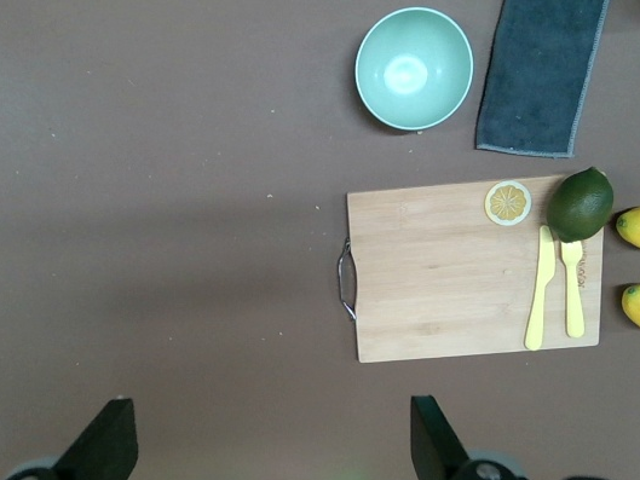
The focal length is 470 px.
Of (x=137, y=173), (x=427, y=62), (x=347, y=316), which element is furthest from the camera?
(x=347, y=316)

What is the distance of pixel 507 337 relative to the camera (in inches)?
25.39

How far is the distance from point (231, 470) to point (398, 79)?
601 millimetres

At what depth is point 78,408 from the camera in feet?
2.211

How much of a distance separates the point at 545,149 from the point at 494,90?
0.330 feet

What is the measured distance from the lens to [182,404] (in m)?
0.673

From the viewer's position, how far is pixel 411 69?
1.862 feet

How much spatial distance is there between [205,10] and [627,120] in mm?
541

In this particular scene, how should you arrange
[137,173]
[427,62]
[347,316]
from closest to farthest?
[427,62], [137,173], [347,316]

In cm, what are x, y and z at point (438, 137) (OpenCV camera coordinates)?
(14.9, -13.0, 59.4)

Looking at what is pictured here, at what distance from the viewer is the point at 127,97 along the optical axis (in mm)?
582

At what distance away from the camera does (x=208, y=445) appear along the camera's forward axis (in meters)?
0.688

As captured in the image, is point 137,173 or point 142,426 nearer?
point 137,173

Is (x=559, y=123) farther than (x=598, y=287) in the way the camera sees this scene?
No

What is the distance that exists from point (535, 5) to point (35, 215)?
688 millimetres

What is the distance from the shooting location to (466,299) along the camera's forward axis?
0.635 metres

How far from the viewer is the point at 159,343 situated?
653 millimetres

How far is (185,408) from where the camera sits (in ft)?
2.213

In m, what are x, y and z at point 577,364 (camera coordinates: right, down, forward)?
(0.358, 0.173, 0.660)

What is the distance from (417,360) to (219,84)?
455 mm

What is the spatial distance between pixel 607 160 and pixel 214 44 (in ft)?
1.695

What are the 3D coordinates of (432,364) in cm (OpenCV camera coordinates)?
(15.6, 17.4, 65.9)
